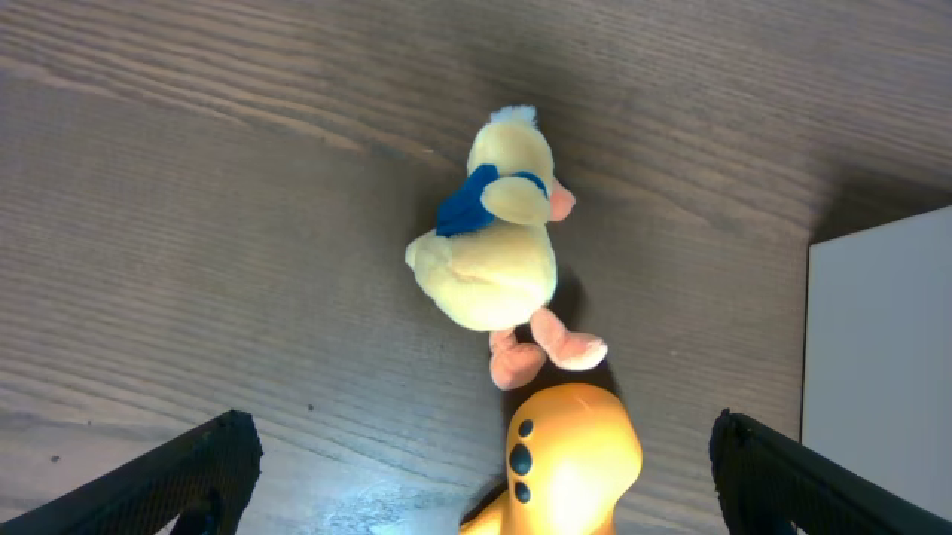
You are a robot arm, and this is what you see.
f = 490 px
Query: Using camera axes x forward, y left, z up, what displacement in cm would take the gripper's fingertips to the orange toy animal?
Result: (12.4, -4.4, -4.7)
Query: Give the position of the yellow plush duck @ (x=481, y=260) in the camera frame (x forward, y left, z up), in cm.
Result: (22.7, -0.1, 0.4)
